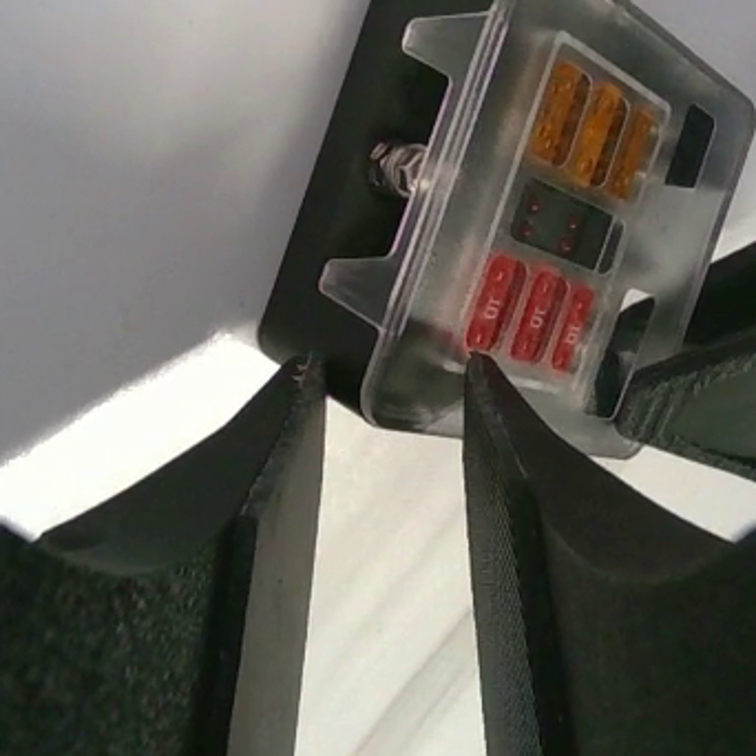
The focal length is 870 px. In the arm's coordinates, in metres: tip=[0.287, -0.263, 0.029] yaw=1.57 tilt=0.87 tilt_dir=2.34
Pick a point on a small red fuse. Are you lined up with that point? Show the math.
Small red fuse: pixel (505, 275)
Going straight down, the gripper lands at: (358, 366)
Gap right in the image ≈ 0.025 m
Gap up in the image ≈ 0.013 m
Image right, in the arm's axes = (cos(yaw), sin(yaw)) = (cos(1.57), sin(1.57)) = (0.001, 1.000)
Image up, in the arm's axes = (-sin(yaw), cos(yaw)) = (-1.000, 0.001)
Move = gap right × image right + gap up × image up = 0.025 × (0.001, 1.000) + 0.013 × (-1.000, 0.001) = (-0.013, 0.025) m
Target = tip + move = (0.287, -0.263) + (-0.013, 0.025) = (0.274, -0.238) m
Distance to move = √((-0.013)² + 0.025²) = 0.028 m
Lined up (within 0.02 m)? 0.028 ≥ 0.02, so no
